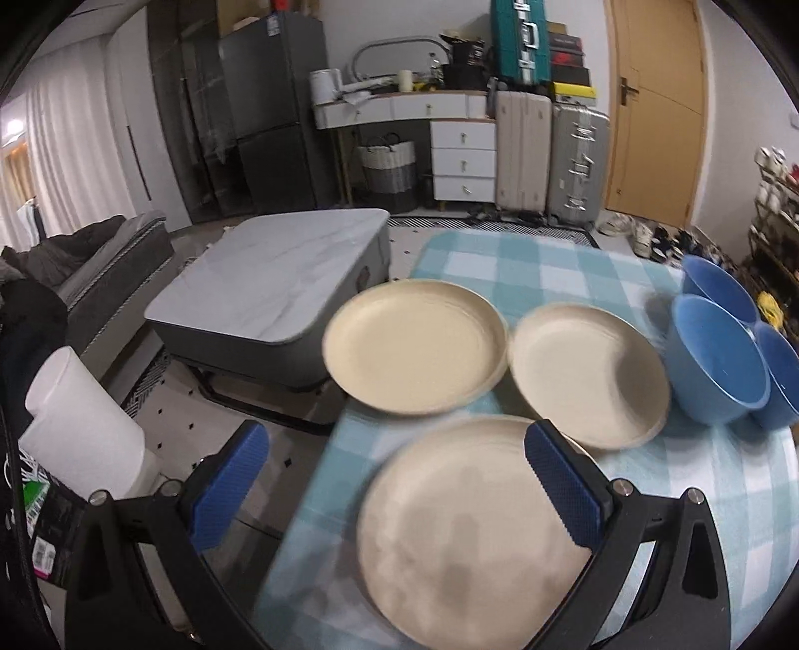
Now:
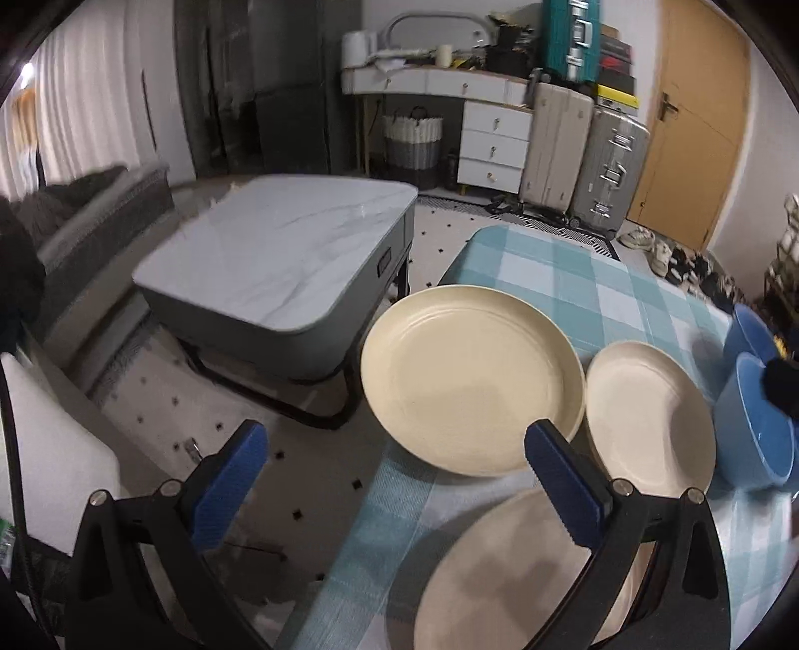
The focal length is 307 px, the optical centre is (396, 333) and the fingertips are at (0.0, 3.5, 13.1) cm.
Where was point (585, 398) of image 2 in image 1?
[510, 352]
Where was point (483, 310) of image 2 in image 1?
[422, 298]
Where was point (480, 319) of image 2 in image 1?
[420, 305]
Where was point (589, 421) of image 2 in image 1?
[515, 371]
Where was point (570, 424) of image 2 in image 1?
[494, 373]
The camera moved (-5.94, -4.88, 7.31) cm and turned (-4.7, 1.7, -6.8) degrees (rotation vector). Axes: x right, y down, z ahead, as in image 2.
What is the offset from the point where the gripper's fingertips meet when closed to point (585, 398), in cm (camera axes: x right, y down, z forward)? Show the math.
In image 1: (510, 352)
Lens distortion: too large to triangulate
Depth by eye ≈ 22.3 cm
Right of the camera ≈ 16.1 cm
Down from the camera ≈ 5.6 cm
From the fingertips = (right, down, depth) - fingertips = (16.1, 5.6, 22.3) - (0.0, 3.5, 13.1) = (16.1, 2.1, 9.2) cm
Would the fingertips close on that exact spot? no
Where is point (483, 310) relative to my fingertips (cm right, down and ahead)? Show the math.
In image 1: (422, 298)
Lens distortion: small
Corrected for the turn = (422, 298) rotated by (4.7, -1.7, 6.8) degrees = (419, 275)
Disparity in x = 419 - 483 = -64 px
Pixels from centre = 419 - 396 = 23 px
Depth = (focal length × move right - pixels from centre × move ahead) / disparity = (307 × (-5.94) - 23 × 7.31) / (-64) = (-1823.58 - 168.13) / (-64) = -1991.71 / (-64) = 31.1 cm
Right of the camera ≈ 9.0 cm
Down from the camera ≈ -2.3 cm
From the fingertips = (right, down, depth) - fingertips = (9.0, -2.3, 31.1) - (0.0, 3.5, 13.1) = (9.0, -5.8, 18.0) cm
Would the fingertips close on that exact spot? no
